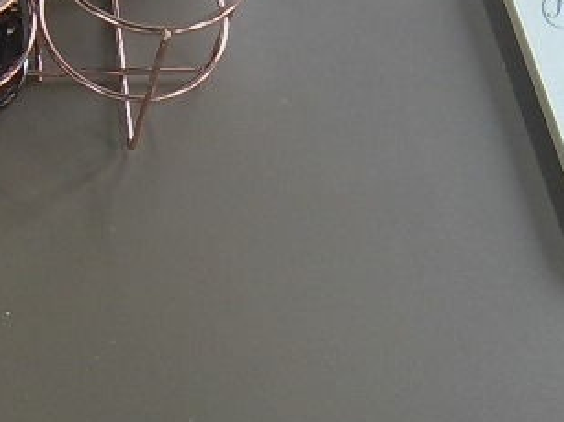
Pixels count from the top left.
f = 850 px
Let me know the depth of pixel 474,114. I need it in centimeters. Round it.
50 centimetres
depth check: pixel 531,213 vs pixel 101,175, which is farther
Pixel 531,213
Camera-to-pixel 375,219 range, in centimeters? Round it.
46 centimetres
